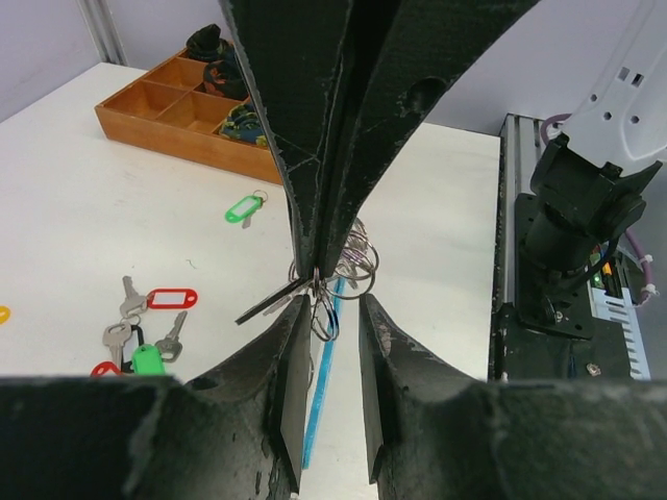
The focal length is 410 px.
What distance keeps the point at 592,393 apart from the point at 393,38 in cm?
5.6

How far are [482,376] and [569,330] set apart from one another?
0.326 ft

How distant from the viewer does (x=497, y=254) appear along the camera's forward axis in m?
0.455

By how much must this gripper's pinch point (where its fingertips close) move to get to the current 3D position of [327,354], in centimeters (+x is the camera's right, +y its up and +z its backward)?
(-0.8, -7.2, -20.5)

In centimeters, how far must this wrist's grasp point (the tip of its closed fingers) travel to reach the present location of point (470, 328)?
27.5

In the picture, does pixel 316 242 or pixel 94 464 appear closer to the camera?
pixel 94 464

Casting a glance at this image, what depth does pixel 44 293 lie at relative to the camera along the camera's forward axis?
0.390m

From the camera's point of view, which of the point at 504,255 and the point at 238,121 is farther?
the point at 238,121

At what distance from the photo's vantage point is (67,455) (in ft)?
0.099

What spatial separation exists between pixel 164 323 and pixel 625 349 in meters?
0.428

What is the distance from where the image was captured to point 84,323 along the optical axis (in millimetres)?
371

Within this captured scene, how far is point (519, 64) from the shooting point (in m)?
0.602

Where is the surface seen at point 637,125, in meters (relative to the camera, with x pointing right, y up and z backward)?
(0.211, 0.088, -0.285)

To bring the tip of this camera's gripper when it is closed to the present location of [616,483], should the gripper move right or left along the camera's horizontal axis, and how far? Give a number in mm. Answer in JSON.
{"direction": "right", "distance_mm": 22}

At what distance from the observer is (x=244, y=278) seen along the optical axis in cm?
41.4

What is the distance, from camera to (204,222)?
0.465 meters

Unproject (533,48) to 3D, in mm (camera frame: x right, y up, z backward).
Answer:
(280, 291, -582)

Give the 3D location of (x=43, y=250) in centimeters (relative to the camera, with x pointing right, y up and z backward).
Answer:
(-31.5, -0.1, -42.7)

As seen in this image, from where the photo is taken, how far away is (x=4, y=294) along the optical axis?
388 mm

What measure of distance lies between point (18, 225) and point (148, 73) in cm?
28.5

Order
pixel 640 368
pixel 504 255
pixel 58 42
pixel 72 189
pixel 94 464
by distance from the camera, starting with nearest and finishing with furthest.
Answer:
pixel 94 464 → pixel 640 368 → pixel 504 255 → pixel 72 189 → pixel 58 42

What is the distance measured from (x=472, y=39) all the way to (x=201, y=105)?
1.902 feet

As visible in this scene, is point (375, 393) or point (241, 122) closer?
point (375, 393)

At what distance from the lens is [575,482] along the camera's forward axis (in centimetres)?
2.9

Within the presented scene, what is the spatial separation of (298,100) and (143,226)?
435mm

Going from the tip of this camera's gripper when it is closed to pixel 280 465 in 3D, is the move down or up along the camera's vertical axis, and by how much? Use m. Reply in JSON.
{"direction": "down", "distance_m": 0.021}

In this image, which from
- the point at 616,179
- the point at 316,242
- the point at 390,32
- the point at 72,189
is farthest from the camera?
the point at 72,189
